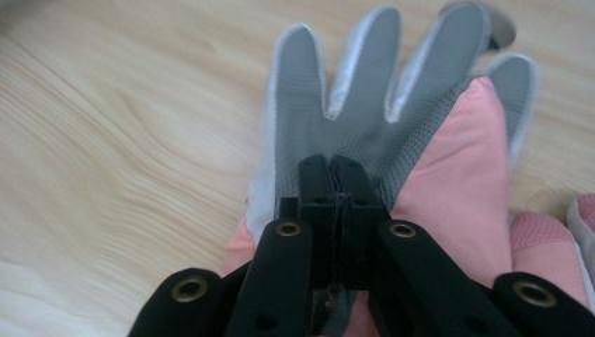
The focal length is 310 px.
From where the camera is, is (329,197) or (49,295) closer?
(329,197)

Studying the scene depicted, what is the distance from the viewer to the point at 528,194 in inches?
5.93

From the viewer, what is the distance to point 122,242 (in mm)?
143

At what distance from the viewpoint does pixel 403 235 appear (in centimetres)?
7.1

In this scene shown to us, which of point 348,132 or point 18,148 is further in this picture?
point 18,148

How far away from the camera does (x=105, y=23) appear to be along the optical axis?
0.208 metres

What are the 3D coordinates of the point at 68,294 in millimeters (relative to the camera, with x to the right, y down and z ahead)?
(-100, 55, 133)

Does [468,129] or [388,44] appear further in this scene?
[388,44]

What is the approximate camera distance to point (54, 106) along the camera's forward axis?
7.00 inches

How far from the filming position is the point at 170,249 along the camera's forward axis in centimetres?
14.1

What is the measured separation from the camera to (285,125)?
122 mm

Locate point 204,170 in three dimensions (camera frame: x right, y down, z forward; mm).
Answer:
(-48, 1, 158)

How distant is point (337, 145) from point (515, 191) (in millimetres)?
98

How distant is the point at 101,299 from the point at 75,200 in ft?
0.174

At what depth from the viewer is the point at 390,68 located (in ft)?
0.464

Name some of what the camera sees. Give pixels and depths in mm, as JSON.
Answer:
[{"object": "grey-palmed work glove", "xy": [365, 106], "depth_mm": 133}, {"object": "pink glove", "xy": [458, 169], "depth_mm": 106}]

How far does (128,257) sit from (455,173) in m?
0.142
